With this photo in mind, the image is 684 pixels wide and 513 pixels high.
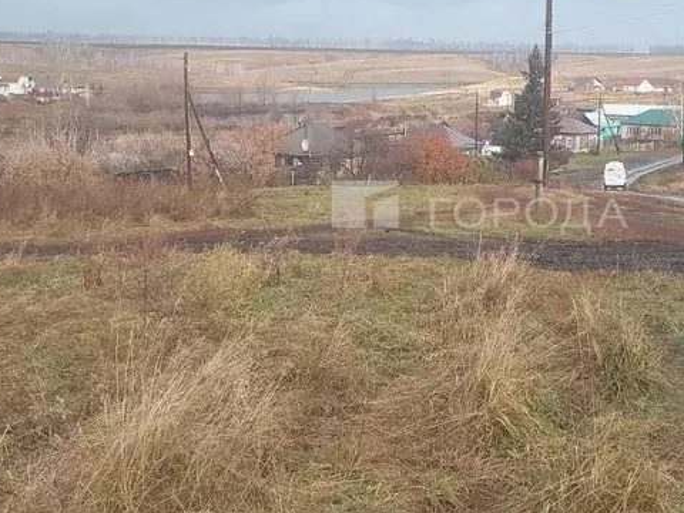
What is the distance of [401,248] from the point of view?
41.7 feet

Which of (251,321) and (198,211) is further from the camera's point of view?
(198,211)

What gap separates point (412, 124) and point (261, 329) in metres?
62.3

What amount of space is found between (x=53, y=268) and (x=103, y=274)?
1.26 meters

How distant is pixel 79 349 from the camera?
6.96m

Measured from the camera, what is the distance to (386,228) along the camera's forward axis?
1593 centimetres

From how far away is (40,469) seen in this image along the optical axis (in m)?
3.92

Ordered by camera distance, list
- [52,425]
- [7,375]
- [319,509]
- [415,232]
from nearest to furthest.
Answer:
1. [319,509]
2. [52,425]
3. [7,375]
4. [415,232]

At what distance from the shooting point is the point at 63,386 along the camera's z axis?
600cm

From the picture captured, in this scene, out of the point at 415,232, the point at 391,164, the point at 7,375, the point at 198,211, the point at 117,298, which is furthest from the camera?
the point at 391,164

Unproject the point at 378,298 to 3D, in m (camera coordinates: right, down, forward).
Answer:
(0.39, 0.42, 8.31)

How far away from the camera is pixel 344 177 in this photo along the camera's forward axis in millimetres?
30408

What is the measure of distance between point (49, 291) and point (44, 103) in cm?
7711

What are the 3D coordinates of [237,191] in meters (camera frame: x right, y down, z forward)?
(-2.51, -1.63, 20.78)

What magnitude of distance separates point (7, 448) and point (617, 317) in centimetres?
411

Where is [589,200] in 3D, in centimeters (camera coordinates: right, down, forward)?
(635, -143, 2017)

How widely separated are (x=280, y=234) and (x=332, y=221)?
224 centimetres

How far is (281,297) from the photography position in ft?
28.0

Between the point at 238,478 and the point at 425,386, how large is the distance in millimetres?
1542

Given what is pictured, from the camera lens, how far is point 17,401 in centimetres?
575

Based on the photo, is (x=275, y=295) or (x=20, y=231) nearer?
(x=275, y=295)

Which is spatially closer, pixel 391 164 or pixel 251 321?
pixel 251 321

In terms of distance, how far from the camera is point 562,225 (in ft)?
52.5
